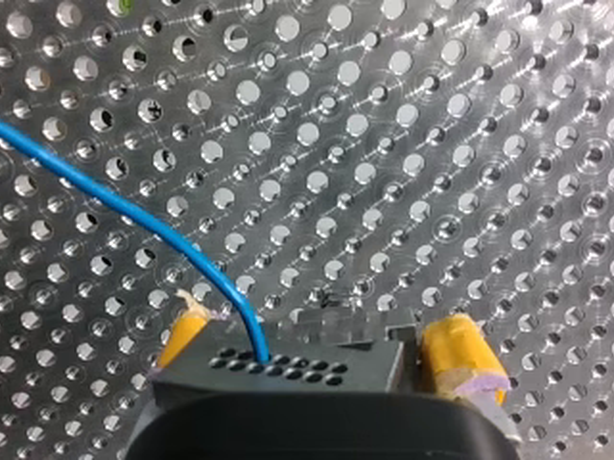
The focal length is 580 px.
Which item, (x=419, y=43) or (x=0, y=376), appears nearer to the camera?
(x=419, y=43)

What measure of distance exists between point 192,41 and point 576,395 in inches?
9.19

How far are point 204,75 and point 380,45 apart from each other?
7.0 centimetres

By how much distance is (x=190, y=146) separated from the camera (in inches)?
9.39

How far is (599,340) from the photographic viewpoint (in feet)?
0.85

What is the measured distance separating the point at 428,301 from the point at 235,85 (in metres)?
0.12

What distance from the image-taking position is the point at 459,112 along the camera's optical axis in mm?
230

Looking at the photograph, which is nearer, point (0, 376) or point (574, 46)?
point (574, 46)

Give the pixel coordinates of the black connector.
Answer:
(283, 368)

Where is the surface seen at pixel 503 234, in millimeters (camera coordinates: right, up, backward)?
(84, -2, -245)

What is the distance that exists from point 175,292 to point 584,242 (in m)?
0.18

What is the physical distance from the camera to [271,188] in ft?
0.80

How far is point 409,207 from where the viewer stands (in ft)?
0.80

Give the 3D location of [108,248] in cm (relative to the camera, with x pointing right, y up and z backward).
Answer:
(-8.7, -0.8, -25.4)

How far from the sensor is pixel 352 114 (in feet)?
0.76

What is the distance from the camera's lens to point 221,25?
0.22 m

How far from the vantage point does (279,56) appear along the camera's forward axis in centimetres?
22.7
